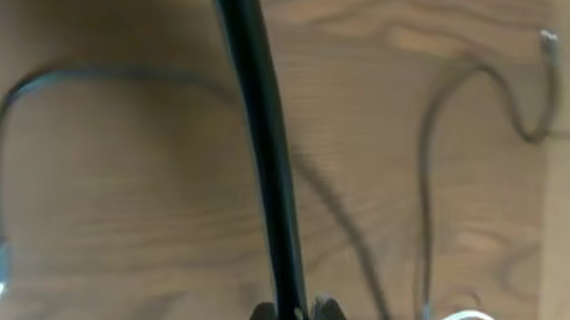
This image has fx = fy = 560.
1. Work out how far the spot at 204,184 is from the camera's viewpoint. Answer in mm.
356 mm.
2. Find the distance between the spot at 408,4 and the camera. Answer in mm.
475 mm.
3. Using depth, how far is the spot at 204,184 from the spot at 7,36, in mm?
140 mm.
4. Along the viewing direction, how far away is the spot at 7,36, in mm?
285 mm.
5. Guess how far the spot at 377,191 is from the lens. Answer in mm.
454 mm.
6. How far off is the spot at 403,30 from whoever took this picture, in mm?
472 mm.
7. Tell me the distance from the viewpoint to the spot at 317,6. Answer in mm.
412 mm.
